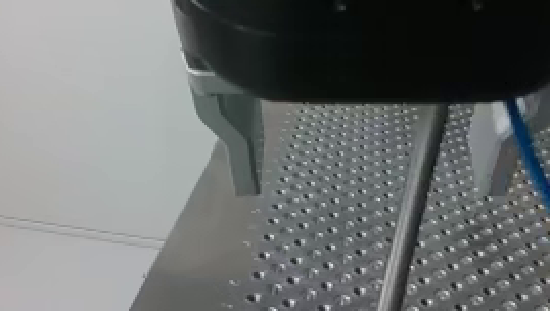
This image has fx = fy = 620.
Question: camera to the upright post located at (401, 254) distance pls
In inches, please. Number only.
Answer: 11.1

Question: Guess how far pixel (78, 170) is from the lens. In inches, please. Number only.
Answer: 56.4

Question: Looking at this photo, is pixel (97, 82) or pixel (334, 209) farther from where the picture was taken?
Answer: pixel (97, 82)

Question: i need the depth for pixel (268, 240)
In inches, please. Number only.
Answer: 16.0

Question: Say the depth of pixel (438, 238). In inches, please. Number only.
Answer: 16.7

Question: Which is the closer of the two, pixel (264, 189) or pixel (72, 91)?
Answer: pixel (264, 189)

